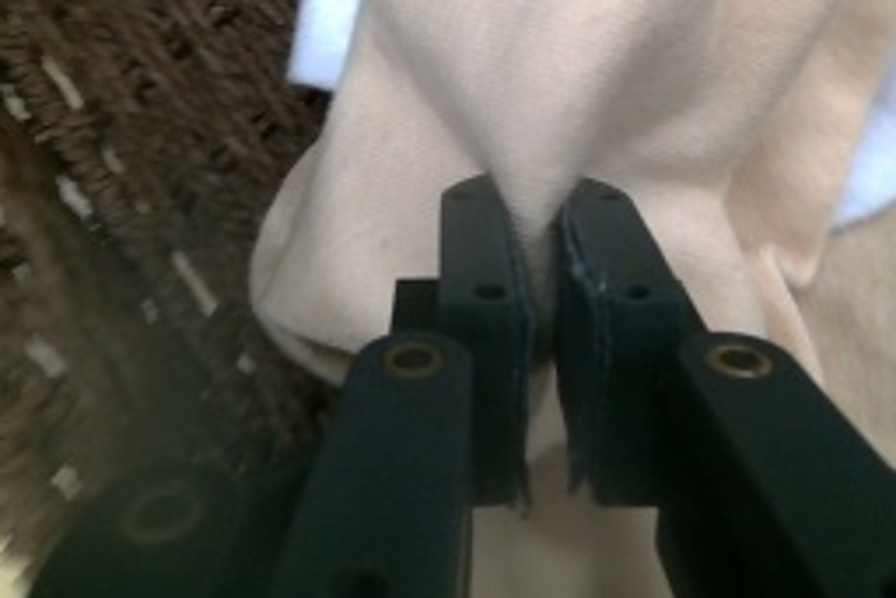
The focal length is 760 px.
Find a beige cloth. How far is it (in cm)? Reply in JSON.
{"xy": [628, 22], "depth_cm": 8.7}
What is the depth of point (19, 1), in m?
0.17
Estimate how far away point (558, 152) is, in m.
0.10
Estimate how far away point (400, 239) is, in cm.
10.7
